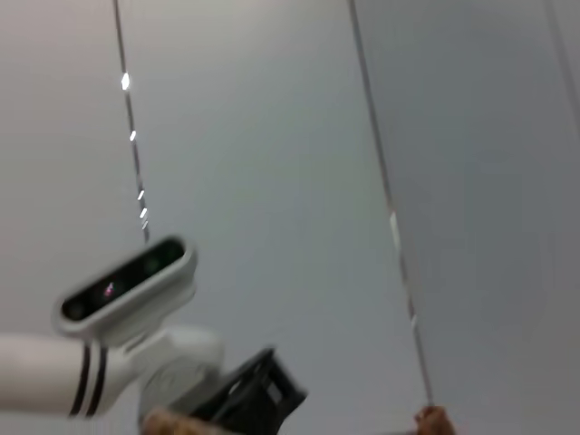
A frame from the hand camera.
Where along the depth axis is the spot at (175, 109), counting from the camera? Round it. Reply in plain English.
0.86 m from the camera.
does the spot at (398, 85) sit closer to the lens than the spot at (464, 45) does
nope
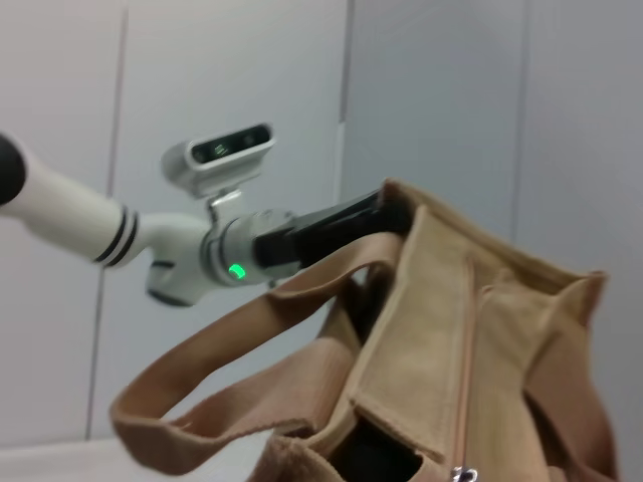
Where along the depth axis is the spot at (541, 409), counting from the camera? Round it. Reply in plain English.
0.27 m from the camera.
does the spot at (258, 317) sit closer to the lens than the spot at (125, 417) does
nope
